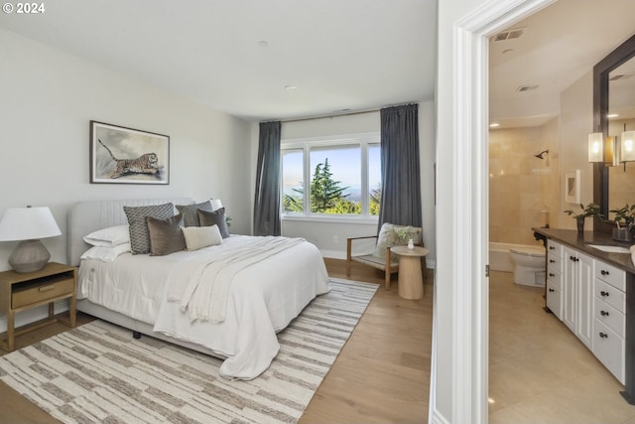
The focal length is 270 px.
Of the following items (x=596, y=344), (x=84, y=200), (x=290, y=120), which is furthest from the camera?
(x=290, y=120)

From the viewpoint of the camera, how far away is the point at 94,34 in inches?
91.7

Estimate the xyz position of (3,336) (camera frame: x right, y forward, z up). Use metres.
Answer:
(-2.58, 2.21, -1.02)

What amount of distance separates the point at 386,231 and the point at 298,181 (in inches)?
80.2

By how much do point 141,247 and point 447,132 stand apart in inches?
106

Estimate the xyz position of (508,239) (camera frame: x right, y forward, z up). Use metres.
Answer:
(3.19, 4.49, -0.46)

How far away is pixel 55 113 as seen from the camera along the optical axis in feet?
8.38

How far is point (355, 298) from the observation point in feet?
10.1

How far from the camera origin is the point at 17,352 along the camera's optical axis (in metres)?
2.02

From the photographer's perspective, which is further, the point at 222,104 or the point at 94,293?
the point at 222,104

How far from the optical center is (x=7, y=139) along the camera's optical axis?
2.27m

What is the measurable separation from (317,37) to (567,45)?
84.8 inches

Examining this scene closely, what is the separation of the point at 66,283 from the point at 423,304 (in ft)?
11.1

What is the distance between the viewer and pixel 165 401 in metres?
1.57

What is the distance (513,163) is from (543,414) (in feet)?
13.3

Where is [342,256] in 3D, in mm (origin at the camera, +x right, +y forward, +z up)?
(450, 4781, -794)

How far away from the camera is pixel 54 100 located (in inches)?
100

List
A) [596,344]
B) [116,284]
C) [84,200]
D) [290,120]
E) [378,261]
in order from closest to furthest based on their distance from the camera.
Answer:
1. [596,344]
2. [116,284]
3. [84,200]
4. [378,261]
5. [290,120]

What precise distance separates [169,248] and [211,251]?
0.38 meters

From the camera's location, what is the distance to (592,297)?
1896 millimetres

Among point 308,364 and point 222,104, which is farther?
point 222,104

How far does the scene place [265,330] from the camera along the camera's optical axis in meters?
1.89

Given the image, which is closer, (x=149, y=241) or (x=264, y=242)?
(x=149, y=241)
